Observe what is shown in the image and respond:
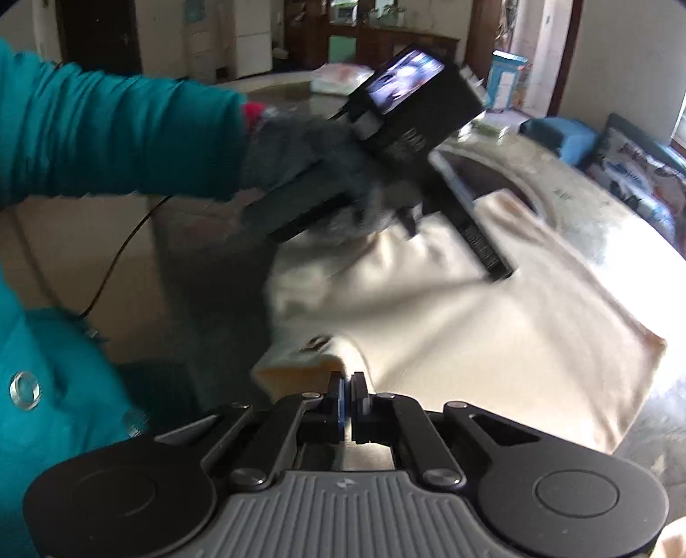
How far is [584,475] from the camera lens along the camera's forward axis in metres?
0.045

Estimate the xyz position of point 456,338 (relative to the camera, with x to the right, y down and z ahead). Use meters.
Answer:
(0.079, 0.041, 0.219)

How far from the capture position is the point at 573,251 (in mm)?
312

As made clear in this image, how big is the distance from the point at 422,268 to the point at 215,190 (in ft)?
0.582

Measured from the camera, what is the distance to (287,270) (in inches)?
10.11

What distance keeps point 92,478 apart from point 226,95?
24.8cm

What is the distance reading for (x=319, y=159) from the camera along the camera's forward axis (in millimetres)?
199

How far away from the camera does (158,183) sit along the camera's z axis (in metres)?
0.230

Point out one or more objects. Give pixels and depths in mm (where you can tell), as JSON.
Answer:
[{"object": "teal sleeve", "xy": [101, 134]}, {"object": "garment", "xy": [500, 330], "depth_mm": 225}]

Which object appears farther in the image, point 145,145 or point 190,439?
point 145,145

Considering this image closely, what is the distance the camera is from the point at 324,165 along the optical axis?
0.650 feet

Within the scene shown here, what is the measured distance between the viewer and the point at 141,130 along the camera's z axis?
0.644ft

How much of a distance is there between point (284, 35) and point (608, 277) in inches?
198.49

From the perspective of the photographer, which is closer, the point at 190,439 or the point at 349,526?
the point at 349,526

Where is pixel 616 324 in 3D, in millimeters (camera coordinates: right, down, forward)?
(265, 39, 237)

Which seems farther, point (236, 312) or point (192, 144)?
point (236, 312)

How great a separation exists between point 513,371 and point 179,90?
12.75 inches

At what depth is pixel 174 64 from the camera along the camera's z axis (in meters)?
3.427
